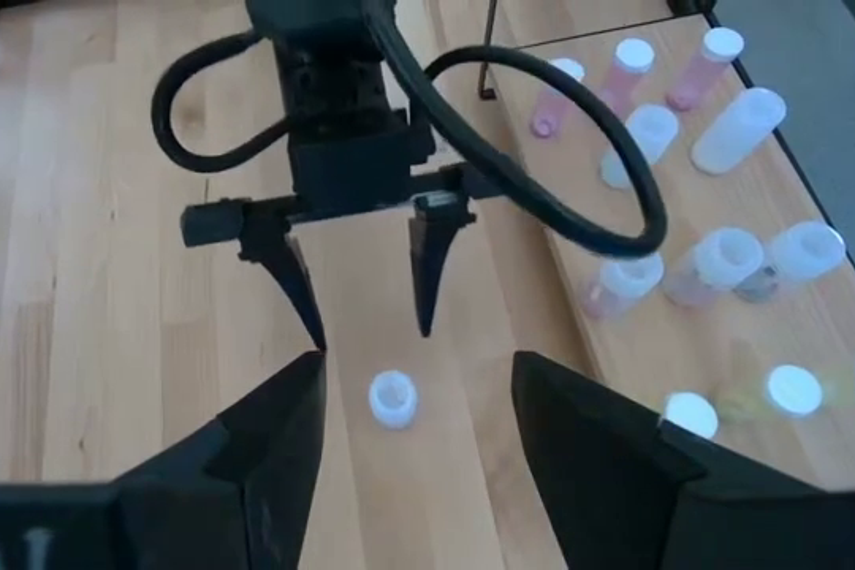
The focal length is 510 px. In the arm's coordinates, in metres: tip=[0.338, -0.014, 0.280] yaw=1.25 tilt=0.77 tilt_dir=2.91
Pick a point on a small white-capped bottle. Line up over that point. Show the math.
Small white-capped bottle: pixel (806, 252)
Spot straight below the gripper: (416, 461)
Offset right in the picture ≈ 0.238 m
Offset up in the picture ≈ 0.111 m
Picture right, in the arm's axes = (cos(yaw), sin(yaw)) = (cos(1.25), sin(1.25)) = (0.315, 0.949)
Picture up, in the arm's axes = (-sin(yaw), cos(yaw)) = (-0.949, 0.315)
Move = offset right × picture right + offset up × picture up = 0.238 × (0.315, 0.949) + 0.111 × (-0.949, 0.315) = (-0.030, 0.261) m
Goal = tip + move = (0.338, -0.014) + (-0.030, 0.261) = (0.308, 0.247) m
Distance to move = √((-0.030)² + 0.261²) = 0.263 m
Already lined up (within 0.02 m)? 0.263 ≥ 0.02, so no
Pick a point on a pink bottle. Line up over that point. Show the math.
Pink bottle: pixel (722, 40)
Spot straight below the gripper: (416, 461)
Offset right in the picture ≈ 0.229 m
Offset up in the picture ≈ 0.277 m
Picture right, in the arm's axes = (cos(yaw), sin(yaw)) = (cos(1.25), sin(1.25)) = (0.315, 0.949)
Picture up, in the arm's axes = (-sin(yaw), cos(yaw)) = (-0.949, 0.315)
Move = offset right × picture right + offset up × picture up = 0.229 × (0.315, 0.949) + 0.277 × (-0.949, 0.315) = (-0.191, 0.305) m
Goal = tip + move = (0.338, -0.014) + (-0.191, 0.305) = (0.147, 0.291) m
Distance to move = √((-0.191)² + 0.305²) = 0.360 m
Already lined up (within 0.02 m)? 0.360 ≥ 0.02, so no
